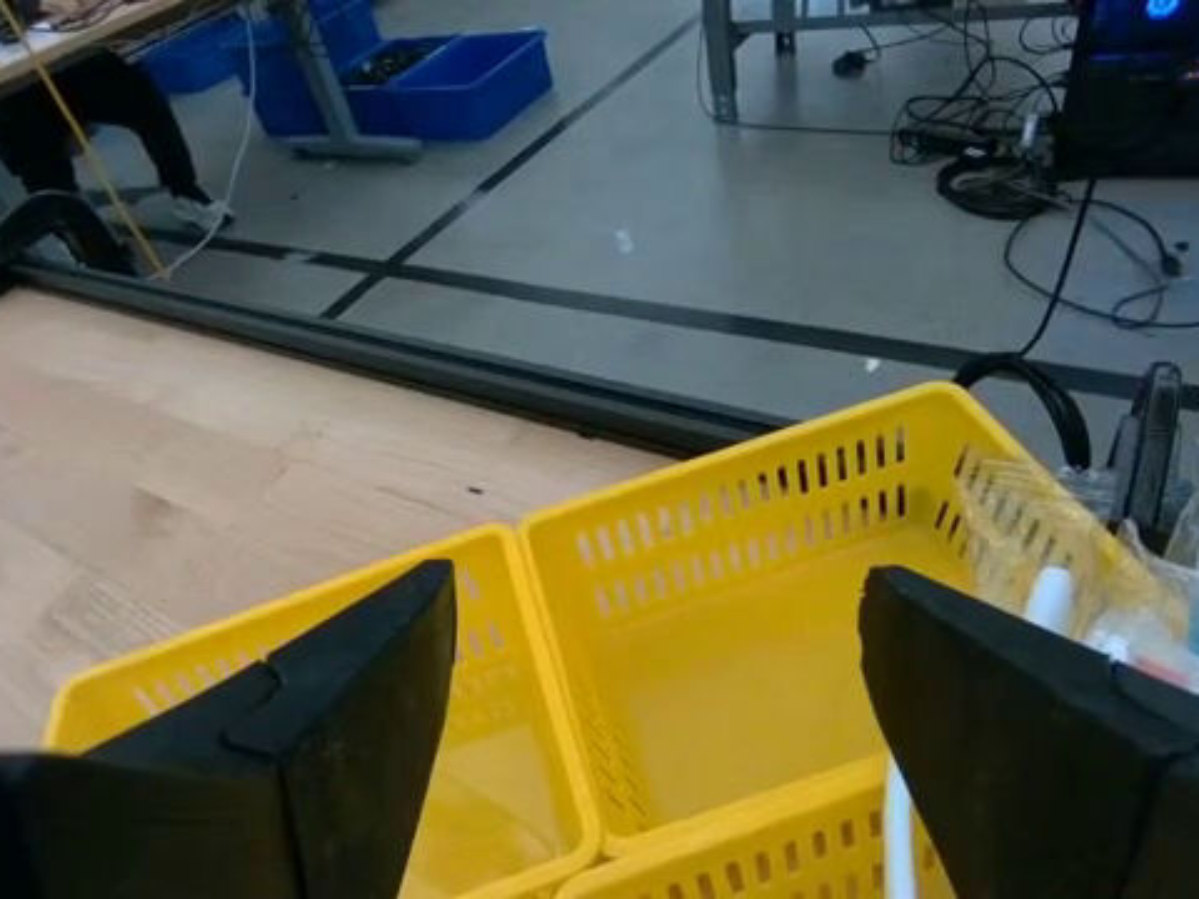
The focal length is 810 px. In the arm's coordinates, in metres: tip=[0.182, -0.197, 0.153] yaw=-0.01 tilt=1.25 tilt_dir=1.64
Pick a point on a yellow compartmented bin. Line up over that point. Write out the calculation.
Yellow compartmented bin: pixel (505, 840)
Where the gripper would land: below the image
Error right in the image ≈ -0.069 m
Error up in the image ≈ 0.042 m
Image right, in the arm's axes = (cos(yaw), sin(yaw)) = (cos(-0.01), sin(-0.01)) = (1.000, -0.010)
Image up, in the arm's axes = (-sin(yaw), cos(yaw)) = (0.010, 1.000)
Move = error right × image right + error up × image up = -0.069 × (1.000, -0.010) + 0.042 × (0.010, 1.000) = (-0.069, 0.043) m
Goal = tip + move = (0.182, -0.197) + (-0.069, 0.043) = (0.113, -0.154) m
Length of the move = √((-0.069)² + 0.043²) = 0.081 m
Already lined up (within 0.02 m)? 0.081 ≥ 0.02, so no
